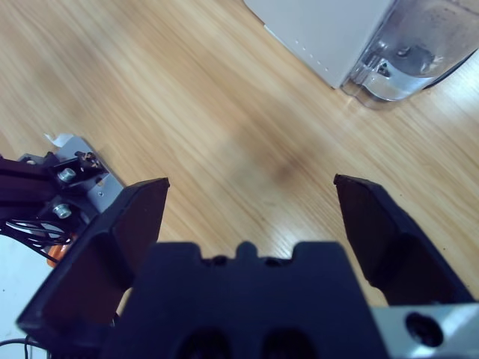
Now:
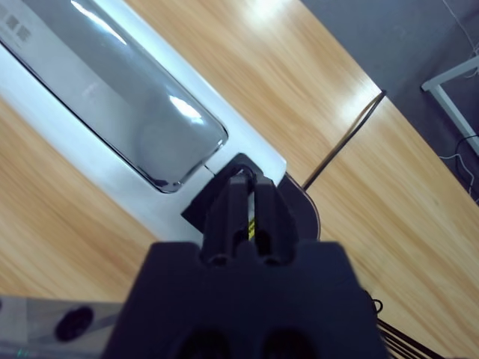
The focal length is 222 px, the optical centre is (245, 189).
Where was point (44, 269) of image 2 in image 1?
[181, 117]
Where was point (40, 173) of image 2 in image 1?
[182, 23]
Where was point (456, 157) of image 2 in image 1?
out of view
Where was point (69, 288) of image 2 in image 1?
[203, 137]
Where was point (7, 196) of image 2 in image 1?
[152, 45]
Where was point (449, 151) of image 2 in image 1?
out of view
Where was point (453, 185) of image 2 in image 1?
out of view
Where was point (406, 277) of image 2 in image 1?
out of view
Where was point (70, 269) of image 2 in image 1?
[205, 118]
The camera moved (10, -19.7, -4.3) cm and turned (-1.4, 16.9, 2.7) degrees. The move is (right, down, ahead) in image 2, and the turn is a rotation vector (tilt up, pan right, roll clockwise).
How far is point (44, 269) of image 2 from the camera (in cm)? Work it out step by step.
Same point in image 1: (181, 117)
Lens distortion: small
Corrected for the turn = (181, 117) rotated by (1.4, -16.9, -2.7) degrees = (96, 105)
Disparity in y = 105 - 269 = -164 px
Pixels from centre = 105 - 189 = -84 px
Depth = (focal length * move down - pixels from centre * move ahead) / disparity = (222 * (-19.7) - (-84) * (-4.3)) / (-164) = (-4373.4 - 361.2) / (-164) = -4734.6 / (-164) = 28.9 cm
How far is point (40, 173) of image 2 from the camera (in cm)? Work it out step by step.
Same point in image 1: (182, 23)
Lens distortion: small
Corrected for the turn = (182, 23) rotated by (1.4, -16.9, -2.7) degrees = (90, -7)
Disparity in y = -7 - 173 = -180 px
Pixels from centre = -7 - 189 = -196 px
Depth = (focal length * move down - pixels from centre * move ahead) / disparity = (222 * (-19.7) - (-196) * (-4.3)) / (-180) = (-4373.4 - 842.8) / (-180) = -5216.2 / (-180) = 29.0 cm
